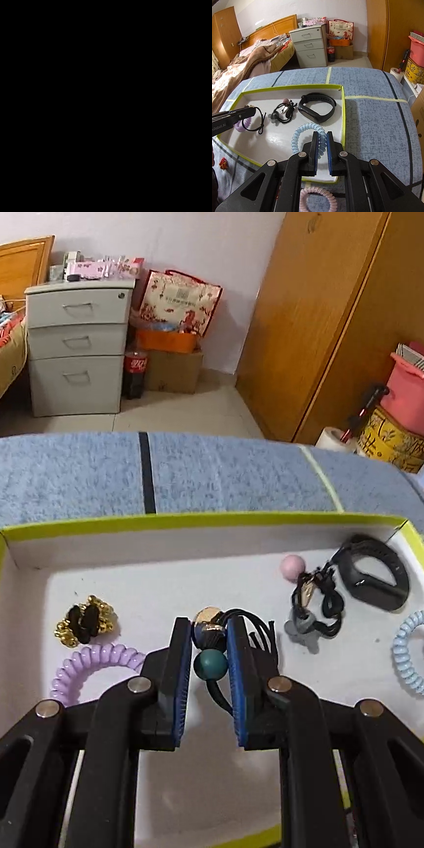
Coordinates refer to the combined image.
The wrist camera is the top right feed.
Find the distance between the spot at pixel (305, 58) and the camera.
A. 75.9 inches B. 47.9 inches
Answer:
B
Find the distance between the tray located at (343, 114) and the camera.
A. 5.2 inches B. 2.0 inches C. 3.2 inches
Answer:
A
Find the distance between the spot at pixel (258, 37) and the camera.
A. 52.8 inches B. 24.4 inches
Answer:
A
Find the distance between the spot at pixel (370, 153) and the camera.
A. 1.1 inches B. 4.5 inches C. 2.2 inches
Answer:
B
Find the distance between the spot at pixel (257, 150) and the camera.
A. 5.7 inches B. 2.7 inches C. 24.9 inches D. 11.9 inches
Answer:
A
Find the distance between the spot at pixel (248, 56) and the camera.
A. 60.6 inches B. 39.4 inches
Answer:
B
